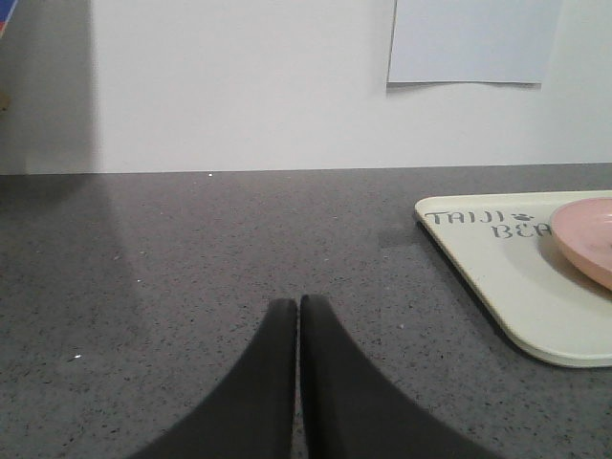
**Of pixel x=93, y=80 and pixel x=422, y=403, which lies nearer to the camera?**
Pixel x=422, y=403.

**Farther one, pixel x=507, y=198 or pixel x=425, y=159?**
Pixel x=425, y=159.

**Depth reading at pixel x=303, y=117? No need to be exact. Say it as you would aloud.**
Sixty-five centimetres.

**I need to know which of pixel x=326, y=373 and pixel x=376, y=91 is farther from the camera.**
Pixel x=376, y=91.

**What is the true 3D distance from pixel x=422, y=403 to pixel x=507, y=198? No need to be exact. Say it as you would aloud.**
Thirty-four centimetres.

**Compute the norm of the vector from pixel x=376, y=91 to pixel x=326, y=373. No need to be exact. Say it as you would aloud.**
Sixty centimetres.

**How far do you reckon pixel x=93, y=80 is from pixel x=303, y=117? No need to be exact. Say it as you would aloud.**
Twenty-eight centimetres.

